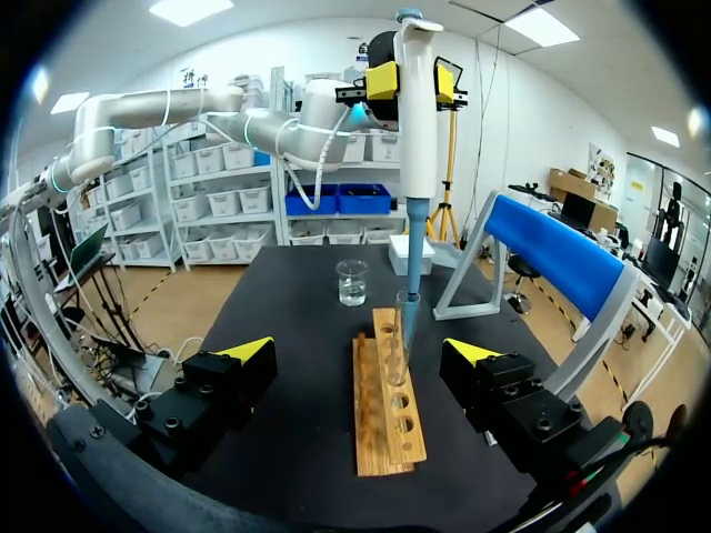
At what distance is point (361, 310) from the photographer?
495mm

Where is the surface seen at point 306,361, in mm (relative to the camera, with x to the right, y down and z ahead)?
(-92, 172, 365)

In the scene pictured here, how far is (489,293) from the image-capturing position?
0.54 metres

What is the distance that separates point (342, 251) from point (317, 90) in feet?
1.67

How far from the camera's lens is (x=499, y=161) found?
7.359 ft

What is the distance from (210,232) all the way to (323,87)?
2287 mm

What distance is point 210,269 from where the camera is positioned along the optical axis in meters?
2.08

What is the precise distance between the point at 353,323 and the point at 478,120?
8.590 feet

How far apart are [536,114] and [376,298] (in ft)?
10.73

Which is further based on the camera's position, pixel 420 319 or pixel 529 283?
pixel 529 283

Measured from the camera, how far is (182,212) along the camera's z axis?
5.667 feet

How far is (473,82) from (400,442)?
9.622ft

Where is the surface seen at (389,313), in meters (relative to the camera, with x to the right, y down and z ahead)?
(0.045, 0.083, 0.356)

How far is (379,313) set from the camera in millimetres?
357

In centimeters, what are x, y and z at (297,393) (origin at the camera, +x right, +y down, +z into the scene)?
(-9.6, 20.2, 30.6)

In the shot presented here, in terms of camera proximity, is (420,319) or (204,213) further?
(204,213)

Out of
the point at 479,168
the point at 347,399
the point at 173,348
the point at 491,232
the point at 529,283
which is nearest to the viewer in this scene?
the point at 347,399

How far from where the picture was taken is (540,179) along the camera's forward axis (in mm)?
2330

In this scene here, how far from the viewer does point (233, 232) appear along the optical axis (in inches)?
80.29

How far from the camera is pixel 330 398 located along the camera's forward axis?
11.95 inches

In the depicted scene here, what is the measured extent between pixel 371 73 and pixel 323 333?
0.41m

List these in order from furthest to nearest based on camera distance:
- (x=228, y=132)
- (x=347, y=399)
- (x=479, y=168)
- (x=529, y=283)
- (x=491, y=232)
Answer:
(x=479, y=168) > (x=529, y=283) > (x=228, y=132) > (x=491, y=232) > (x=347, y=399)

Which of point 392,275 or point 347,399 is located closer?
point 347,399
